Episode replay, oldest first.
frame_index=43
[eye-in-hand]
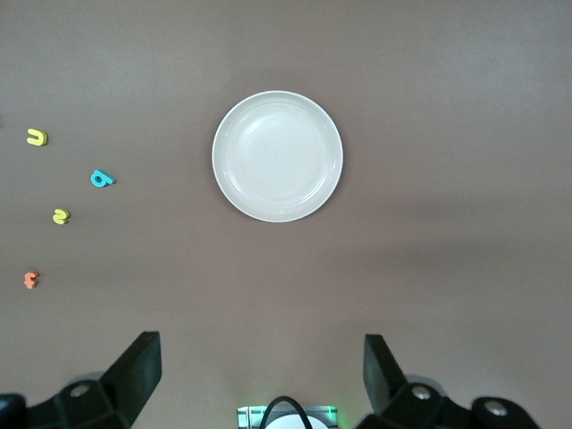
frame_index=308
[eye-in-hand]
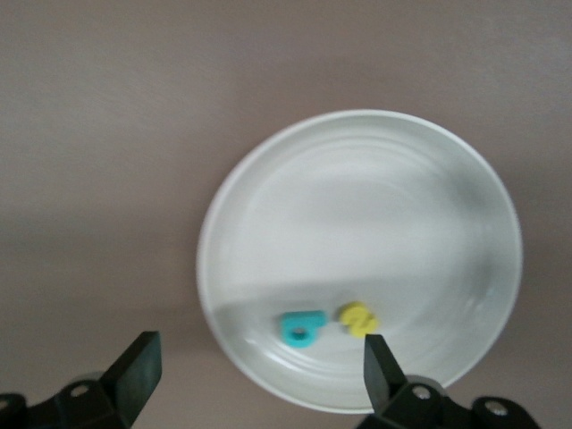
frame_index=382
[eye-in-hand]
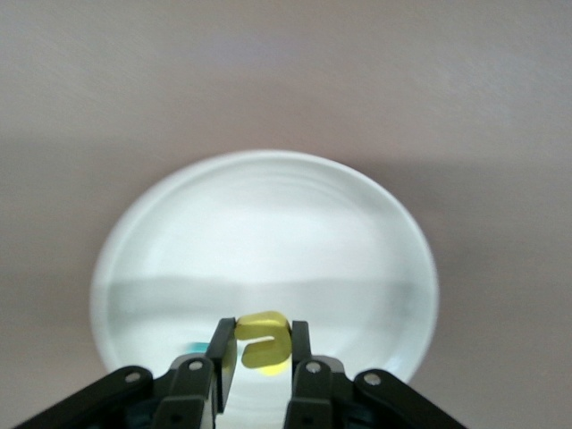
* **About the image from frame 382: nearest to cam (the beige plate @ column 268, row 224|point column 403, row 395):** Point column 403, row 395.
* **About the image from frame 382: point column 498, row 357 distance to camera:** 25 centimetres.
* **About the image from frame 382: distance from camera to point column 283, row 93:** 19 centimetres.
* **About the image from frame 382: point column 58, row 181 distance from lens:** 20 centimetres.
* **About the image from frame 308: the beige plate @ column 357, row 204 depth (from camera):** 23 centimetres.
